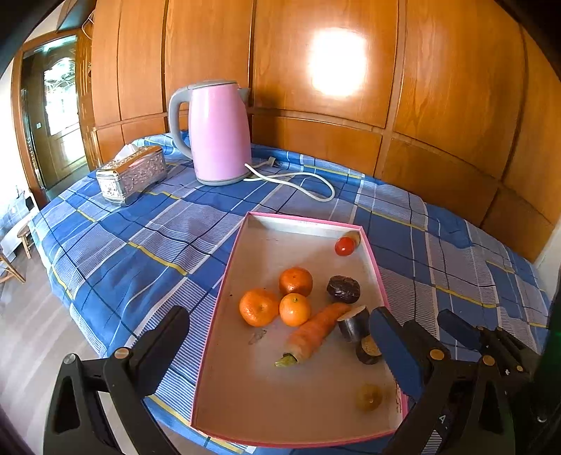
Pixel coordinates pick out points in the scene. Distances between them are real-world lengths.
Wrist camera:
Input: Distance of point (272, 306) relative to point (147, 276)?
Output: Looks like 18.8 centimeters.
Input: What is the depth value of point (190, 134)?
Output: It's about 41.8 centimeters away.
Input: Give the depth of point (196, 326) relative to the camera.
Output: 22.4 centimeters or so.
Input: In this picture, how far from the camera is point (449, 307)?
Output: The depth is 25.4 centimeters.
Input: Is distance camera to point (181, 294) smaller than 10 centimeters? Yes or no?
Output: no
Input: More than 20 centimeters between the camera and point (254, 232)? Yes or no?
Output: yes
